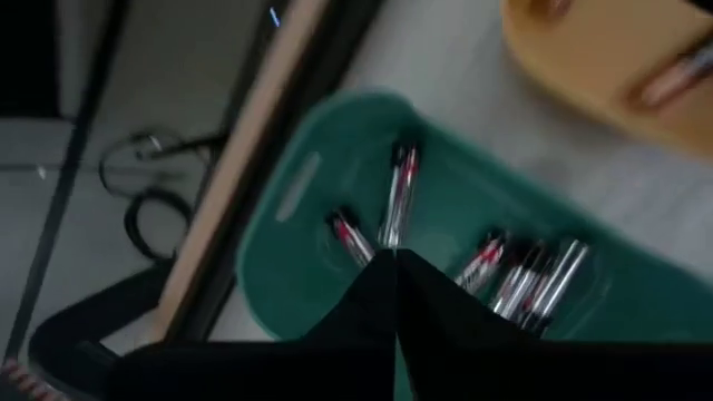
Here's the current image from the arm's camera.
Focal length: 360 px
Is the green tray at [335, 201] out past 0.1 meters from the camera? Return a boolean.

True

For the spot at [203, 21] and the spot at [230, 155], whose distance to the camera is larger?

The spot at [203, 21].

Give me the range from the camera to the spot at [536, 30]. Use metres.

Roughly 0.141 meters.

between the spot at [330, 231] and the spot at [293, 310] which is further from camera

The spot at [330, 231].

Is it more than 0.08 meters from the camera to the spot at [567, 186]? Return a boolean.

True

